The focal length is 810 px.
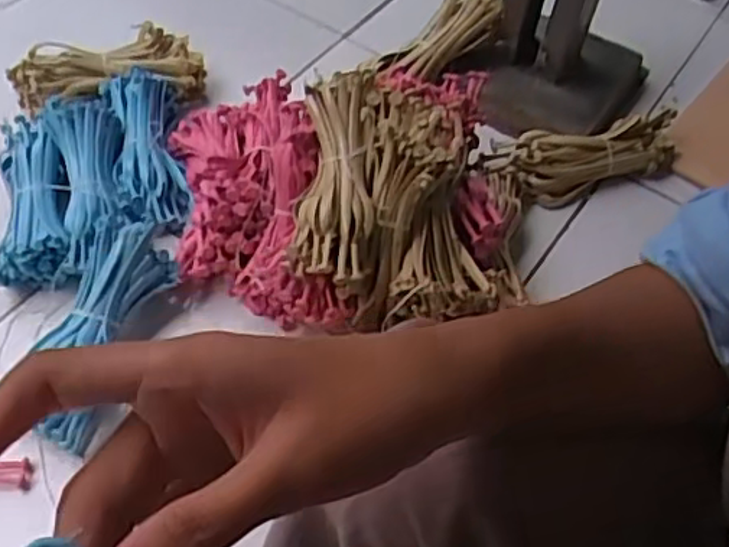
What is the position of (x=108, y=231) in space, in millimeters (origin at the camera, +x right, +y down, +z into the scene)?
(-237, -39, 753)

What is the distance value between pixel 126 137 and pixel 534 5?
1.631 ft

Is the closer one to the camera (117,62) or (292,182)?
(292,182)

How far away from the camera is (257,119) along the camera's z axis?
0.847 meters

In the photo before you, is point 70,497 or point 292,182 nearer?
point 70,497

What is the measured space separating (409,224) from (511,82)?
0.324 m

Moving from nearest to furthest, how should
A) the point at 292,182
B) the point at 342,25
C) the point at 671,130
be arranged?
1. the point at 292,182
2. the point at 671,130
3. the point at 342,25

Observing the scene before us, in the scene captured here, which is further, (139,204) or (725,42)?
(725,42)

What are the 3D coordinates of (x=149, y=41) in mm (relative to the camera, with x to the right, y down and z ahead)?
(-252, -272, 952)

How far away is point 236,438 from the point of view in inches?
8.27

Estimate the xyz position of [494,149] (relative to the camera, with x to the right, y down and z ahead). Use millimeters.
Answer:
(146, -139, 903)

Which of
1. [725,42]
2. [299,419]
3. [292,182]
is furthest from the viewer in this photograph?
[725,42]

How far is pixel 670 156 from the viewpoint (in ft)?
3.025

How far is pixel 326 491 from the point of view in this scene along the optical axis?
0.682ft

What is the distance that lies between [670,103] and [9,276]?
80.4 cm

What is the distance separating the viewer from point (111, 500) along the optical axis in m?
0.210

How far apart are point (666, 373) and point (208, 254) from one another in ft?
1.795

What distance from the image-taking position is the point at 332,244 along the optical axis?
2.336 feet

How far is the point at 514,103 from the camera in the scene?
0.954 m

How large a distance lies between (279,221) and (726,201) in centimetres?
49.2

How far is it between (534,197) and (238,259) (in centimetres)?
33.8

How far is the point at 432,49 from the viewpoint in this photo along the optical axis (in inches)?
37.27

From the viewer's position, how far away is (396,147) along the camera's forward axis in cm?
70.7
